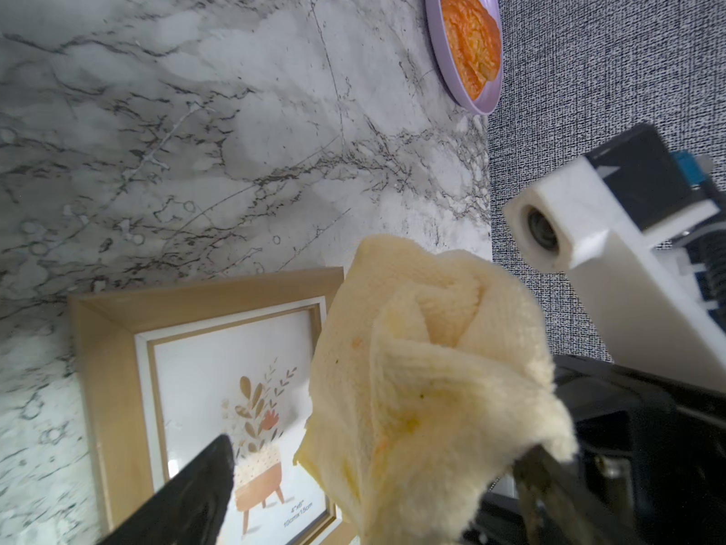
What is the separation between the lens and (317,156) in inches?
8.71

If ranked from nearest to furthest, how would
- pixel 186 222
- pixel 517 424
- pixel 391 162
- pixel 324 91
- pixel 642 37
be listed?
pixel 517 424, pixel 186 222, pixel 324 91, pixel 391 162, pixel 642 37

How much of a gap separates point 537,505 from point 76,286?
17.9cm

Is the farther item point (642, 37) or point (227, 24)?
point (642, 37)

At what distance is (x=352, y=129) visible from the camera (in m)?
0.25

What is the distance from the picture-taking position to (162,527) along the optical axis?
6.3 centimetres

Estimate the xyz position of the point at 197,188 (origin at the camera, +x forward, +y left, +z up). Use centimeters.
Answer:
(16.2, 8.7, 4.1)

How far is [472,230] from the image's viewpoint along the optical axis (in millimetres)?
433

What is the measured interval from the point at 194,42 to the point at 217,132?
0.135 ft

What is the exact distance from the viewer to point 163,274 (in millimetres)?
151

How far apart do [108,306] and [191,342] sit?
0.05m

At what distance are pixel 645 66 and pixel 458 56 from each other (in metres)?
0.29

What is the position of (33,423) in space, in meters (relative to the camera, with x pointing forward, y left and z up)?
(0.119, 0.128, -0.055)

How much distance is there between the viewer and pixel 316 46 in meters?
0.22

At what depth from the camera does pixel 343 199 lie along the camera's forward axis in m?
0.24

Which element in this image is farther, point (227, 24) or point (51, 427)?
point (227, 24)

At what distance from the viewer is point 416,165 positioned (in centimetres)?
32.0
